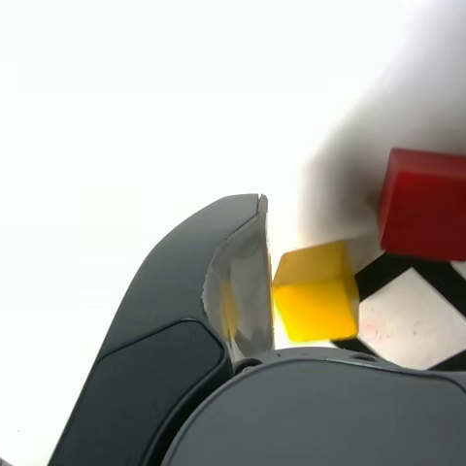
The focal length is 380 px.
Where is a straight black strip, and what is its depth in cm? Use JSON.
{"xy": [387, 267], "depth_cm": 23.0}
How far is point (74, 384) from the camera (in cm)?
36.2
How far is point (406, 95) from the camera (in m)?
0.18
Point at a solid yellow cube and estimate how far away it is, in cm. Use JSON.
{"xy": [315, 288], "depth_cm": 19.9}
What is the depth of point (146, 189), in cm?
24.2
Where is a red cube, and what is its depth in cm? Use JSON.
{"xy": [435, 198], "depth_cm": 16.4}
